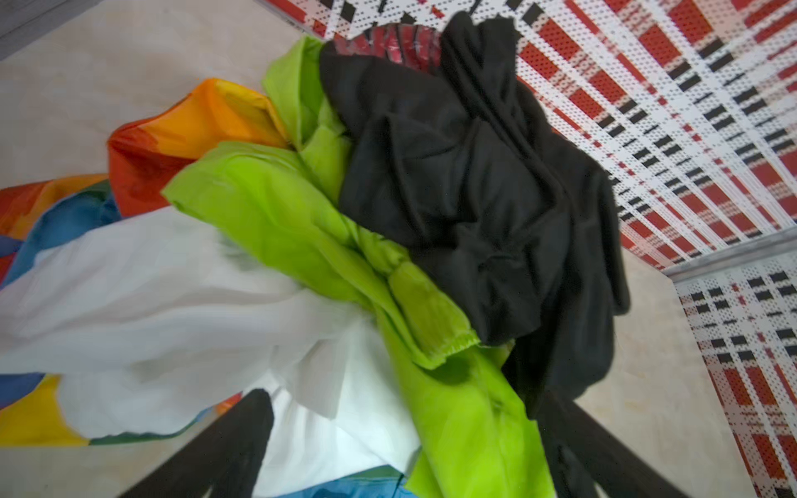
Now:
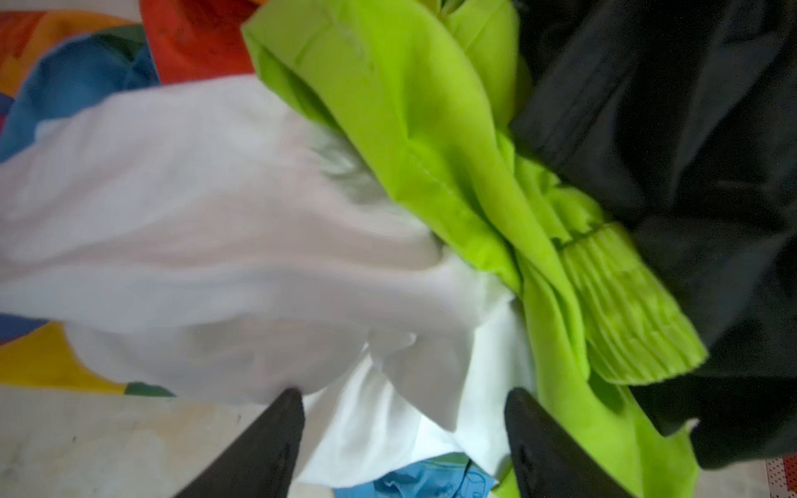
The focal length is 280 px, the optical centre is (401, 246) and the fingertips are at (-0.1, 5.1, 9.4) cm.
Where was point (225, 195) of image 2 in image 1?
[161, 279]
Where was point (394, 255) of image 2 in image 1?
[265, 299]
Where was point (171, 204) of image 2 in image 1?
[126, 290]
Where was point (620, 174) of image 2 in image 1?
[403, 228]
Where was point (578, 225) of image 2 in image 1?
[392, 261]
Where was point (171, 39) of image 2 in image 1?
[128, 190]
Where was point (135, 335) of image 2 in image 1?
[101, 378]
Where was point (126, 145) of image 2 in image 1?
[97, 258]
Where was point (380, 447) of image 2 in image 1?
[299, 458]
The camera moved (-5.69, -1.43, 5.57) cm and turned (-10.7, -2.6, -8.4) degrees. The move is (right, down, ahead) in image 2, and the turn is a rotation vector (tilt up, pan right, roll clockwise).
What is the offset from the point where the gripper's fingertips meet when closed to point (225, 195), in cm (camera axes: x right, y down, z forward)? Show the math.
Match in image 1: (161, 279)
Lens distortion: small
Without the rotation = (161, 279) rotated by (10.7, 2.6, 8.4) degrees = (182, 193)
Parallax in x = 182 - 225 = -43 px
Pixels from centre = 182 - 401 = -219 px
Depth = (focal length · move right - pixels from centre · move ahead) / parallax = (280 · (-5.69) - (-219) · 5.57) / (-43) = (-1593.2 - (-1219.83)) / (-43) = -373.37 / (-43) = 8.7 cm
Right of the camera = (x - centre x) · depth / focal length = (225 - 401) · 8.7 / 280 = -5.5 cm
Down from the camera = (y - centre y) · depth / focal length = (195 - 246) · 8.7 / 280 = -1.6 cm
From the fingertips = (right, down, depth) - fingertips = (-5.5, -1.6, 8.7) - (-0.1, 5.1, 9.4) = (-5.4, -6.7, -0.7) cm
Between the fingers? no
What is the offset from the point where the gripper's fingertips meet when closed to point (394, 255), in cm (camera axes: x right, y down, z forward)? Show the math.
Match in image 1: (265, 299)
Lens distortion: small
Without the rotation = (265, 299) rotated by (10.7, 2.6, 8.4) degrees = (279, 227)
Parallax in x = 279 - 394 = -115 px
Pixels from centre = 279 - 401 = -122 px
Depth = (focal length · move right - pixels from centre · move ahead) / parallax = (280 · (-5.69) - (-122) · 5.57) / (-115) = (-1593.2 - (-679.54)) / (-115) = -913.66 / (-115) = 7.9 cm
Right of the camera = (x - centre x) · depth / focal length = (394 - 401) · 7.9 / 280 = -0.2 cm
Down from the camera = (y - centre y) · depth / focal length = (255 - 246) · 7.9 / 280 = 0.3 cm
From the fingertips = (right, down, depth) - fingertips = (-0.2, 0.3, 7.9) - (-0.1, 5.1, 9.4) = (-0.1, -4.8, -1.5) cm
Between the fingers? no
